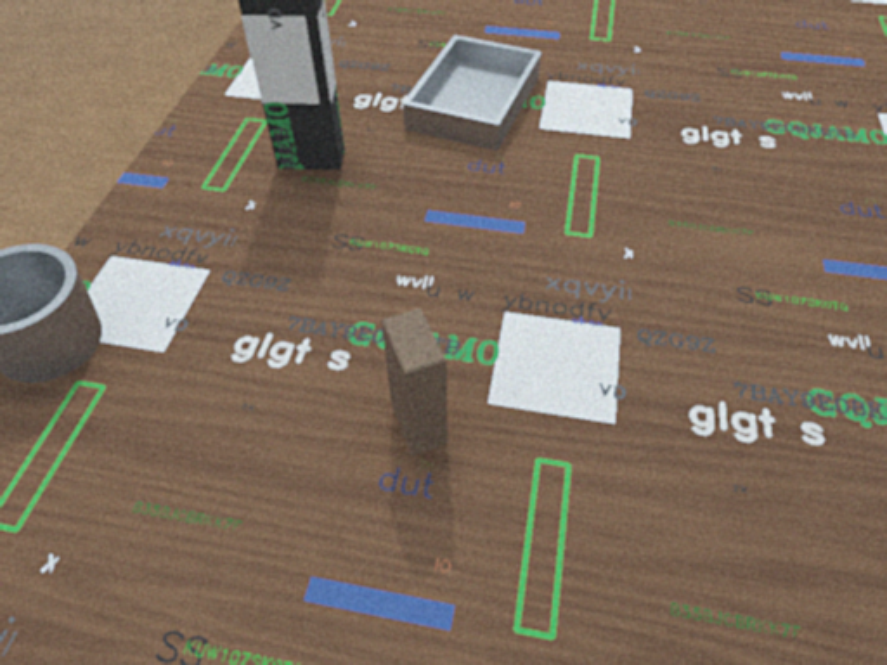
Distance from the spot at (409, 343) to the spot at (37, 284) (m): 0.204 m
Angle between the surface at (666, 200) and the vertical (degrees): 90°
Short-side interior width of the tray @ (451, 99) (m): 0.056 m
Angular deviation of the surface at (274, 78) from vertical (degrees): 0°
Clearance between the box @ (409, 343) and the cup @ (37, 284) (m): 0.146 m
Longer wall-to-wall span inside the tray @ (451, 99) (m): 0.083 m
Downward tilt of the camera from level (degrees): 51°
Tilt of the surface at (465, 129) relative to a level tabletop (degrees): 90°
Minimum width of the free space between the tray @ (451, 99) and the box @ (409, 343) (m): 0.187 m
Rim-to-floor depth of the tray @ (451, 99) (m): 0.016 m
